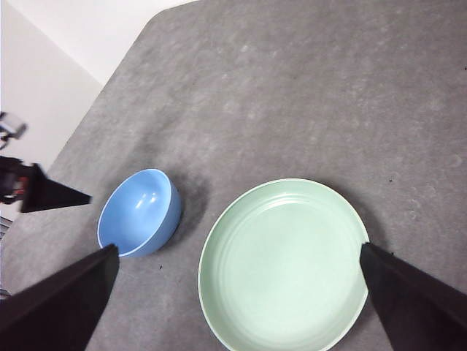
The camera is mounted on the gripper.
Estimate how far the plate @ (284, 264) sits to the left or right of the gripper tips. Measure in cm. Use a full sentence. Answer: For the fingers to line up with the plate, the hand should shift 5.0 cm to the right.
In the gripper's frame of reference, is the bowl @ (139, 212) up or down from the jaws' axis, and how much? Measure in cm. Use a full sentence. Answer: The up/down move of the end effector in its own frame that lines it up with the bowl @ (139, 212) is 17.5 cm down.
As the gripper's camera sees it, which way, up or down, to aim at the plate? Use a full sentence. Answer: To point straight at the plate, the robot's hand shifts in its camera picture down.
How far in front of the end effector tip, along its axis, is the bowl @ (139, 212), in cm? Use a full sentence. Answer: The remaining forward travel before the fingers are even with the bowl is 36.5 cm.
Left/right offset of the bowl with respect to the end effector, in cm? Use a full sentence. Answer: Centering the tool tip on the bowl calls for a sideways translation of 15.9 cm to the left.
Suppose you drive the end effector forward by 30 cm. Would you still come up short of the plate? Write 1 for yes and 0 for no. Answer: 0
